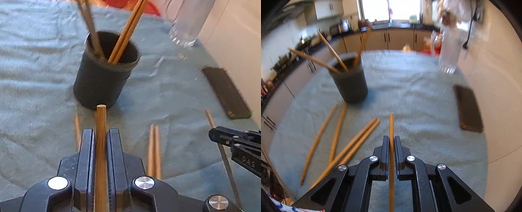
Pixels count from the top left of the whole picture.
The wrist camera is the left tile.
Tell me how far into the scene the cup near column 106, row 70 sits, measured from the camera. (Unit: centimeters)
About 31.3 centimeters from the camera.
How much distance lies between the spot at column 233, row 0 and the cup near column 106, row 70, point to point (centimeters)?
Close to 59.8 centimeters.
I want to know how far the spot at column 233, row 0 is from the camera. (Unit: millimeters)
Looks like 675 millimeters.
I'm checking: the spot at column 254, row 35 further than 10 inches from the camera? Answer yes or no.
yes
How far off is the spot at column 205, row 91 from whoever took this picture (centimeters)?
Somewhere near 52.1 centimeters.
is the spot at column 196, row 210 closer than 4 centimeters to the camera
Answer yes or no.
no
